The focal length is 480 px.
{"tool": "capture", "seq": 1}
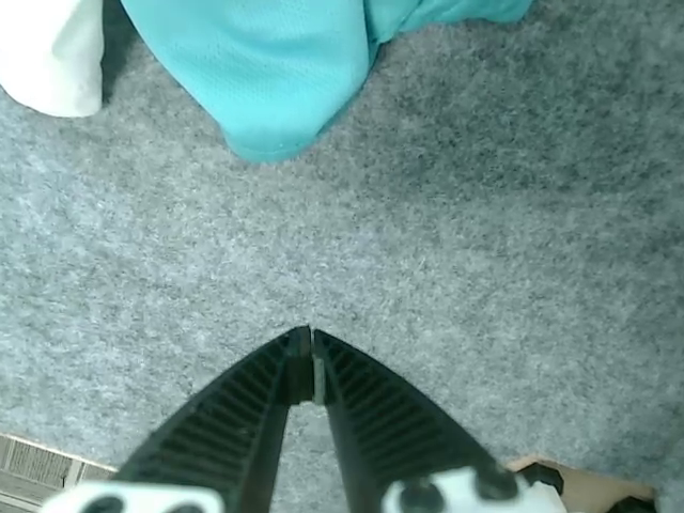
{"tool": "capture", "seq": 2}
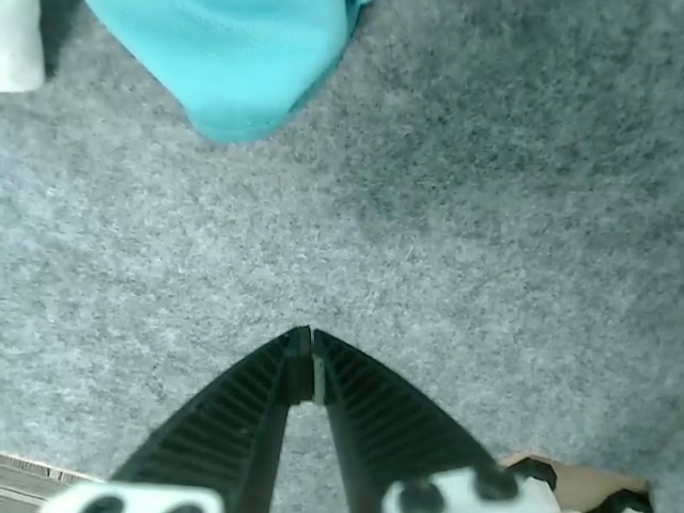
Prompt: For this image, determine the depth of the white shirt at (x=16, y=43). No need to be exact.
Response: 0.12 m

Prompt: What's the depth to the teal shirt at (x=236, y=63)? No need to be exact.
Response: 0.12 m

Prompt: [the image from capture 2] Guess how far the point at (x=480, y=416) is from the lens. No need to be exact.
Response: 0.20 m

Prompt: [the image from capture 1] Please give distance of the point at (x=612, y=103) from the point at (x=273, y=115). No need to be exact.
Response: 0.11 m

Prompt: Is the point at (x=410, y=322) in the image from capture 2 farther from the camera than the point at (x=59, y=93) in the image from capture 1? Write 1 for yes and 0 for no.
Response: 1

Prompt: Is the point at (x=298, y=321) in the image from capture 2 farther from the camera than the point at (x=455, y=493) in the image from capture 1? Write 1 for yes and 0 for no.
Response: 1

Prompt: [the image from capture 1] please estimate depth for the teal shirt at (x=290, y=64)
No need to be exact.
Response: 0.13 m

